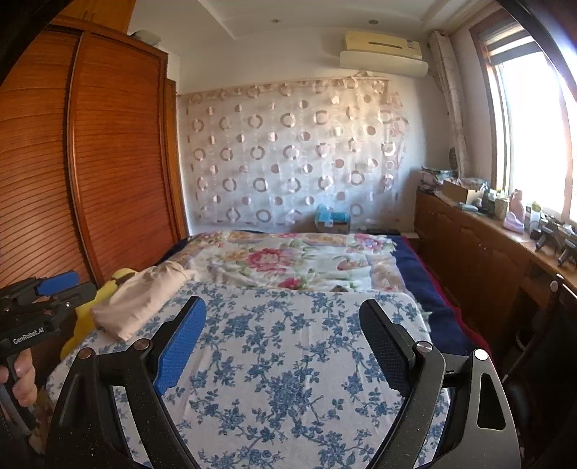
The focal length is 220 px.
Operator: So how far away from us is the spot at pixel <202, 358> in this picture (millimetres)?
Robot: Roughly 302 mm.
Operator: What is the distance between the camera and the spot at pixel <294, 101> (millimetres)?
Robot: Roughly 1779 mm.
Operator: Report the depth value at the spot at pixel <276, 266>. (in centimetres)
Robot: Roughly 115.4 cm.
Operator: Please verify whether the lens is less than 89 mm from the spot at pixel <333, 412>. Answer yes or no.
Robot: No.
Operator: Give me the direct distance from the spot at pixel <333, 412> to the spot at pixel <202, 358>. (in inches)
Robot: Roughly 8.4 in.
